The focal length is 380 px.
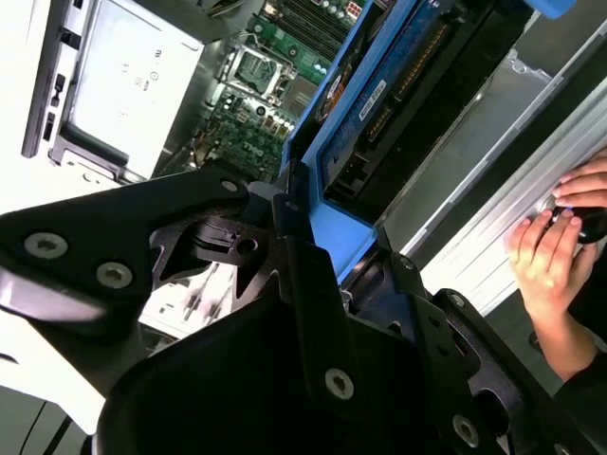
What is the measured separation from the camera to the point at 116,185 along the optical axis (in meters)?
0.32

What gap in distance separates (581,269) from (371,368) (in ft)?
1.77

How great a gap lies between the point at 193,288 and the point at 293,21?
41.1cm

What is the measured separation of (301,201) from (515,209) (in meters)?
0.49

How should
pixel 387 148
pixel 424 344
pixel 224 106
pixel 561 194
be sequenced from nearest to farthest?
pixel 424 344 < pixel 387 148 < pixel 224 106 < pixel 561 194

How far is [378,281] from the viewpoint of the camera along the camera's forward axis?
0.420ft

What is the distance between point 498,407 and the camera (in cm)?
9.7

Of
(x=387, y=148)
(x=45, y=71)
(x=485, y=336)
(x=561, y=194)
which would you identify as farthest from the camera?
(x=561, y=194)

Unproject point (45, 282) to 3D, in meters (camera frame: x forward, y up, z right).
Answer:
(0.060, -0.009, -0.042)

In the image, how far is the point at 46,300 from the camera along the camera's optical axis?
6.1 cm

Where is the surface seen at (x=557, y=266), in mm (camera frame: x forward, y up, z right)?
(473, -52, 325)

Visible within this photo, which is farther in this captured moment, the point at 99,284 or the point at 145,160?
the point at 145,160

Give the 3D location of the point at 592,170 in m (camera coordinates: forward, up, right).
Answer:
(0.454, 0.068, 0.355)

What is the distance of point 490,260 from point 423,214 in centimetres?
26.3

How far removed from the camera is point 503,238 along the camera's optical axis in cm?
53.4

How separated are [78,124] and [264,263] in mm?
288

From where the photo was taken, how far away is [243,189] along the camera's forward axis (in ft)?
0.37

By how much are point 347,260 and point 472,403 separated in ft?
0.24

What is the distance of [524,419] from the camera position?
3.47 inches

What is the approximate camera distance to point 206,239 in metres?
0.11

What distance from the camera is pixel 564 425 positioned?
3.44 inches

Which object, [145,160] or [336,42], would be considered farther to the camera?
[336,42]

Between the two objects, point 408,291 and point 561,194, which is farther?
point 561,194
